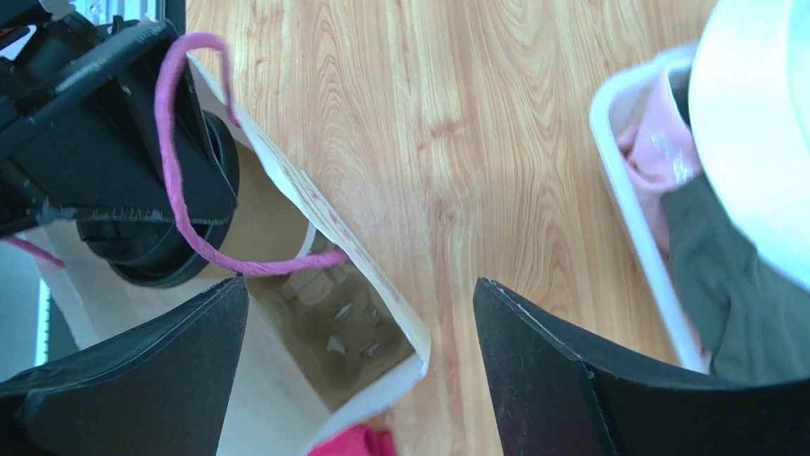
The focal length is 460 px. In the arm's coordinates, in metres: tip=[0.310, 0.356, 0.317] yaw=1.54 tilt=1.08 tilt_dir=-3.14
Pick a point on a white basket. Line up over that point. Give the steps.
White basket: at (621, 98)
Going straight down, the gripper lands at: (386, 316)
Offset right in the picture ≈ 0.186 m
Offset up in the picture ≈ 0.158 m
Picture right, in the arm's axes = (cos(yaw), sin(yaw)) = (cos(1.54), sin(1.54)) = (0.031, 1.000)
Picture up, in the arm's axes = (-sin(yaw), cos(yaw)) = (-1.000, 0.031)
Move = offset right × picture right + offset up × picture up = 0.186 × (0.031, 1.000) + 0.158 × (-1.000, 0.031) = (-0.152, 0.191) m
New position = tip + move = (0.310, 0.356) + (-0.152, 0.191) = (0.158, 0.547) m
Length of the move = √((-0.152)² + 0.191²) = 0.244 m
Lined up already (within 0.02 m)? 0.244 ≥ 0.02, so no
